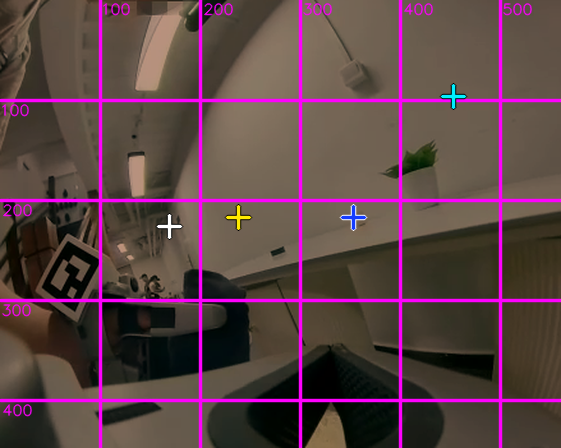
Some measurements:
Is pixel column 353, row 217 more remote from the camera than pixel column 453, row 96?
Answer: yes
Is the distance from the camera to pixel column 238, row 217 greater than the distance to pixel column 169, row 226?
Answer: no
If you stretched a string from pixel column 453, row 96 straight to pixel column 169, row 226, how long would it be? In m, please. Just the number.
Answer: 4.45
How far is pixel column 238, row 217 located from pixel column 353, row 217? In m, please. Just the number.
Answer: 0.99
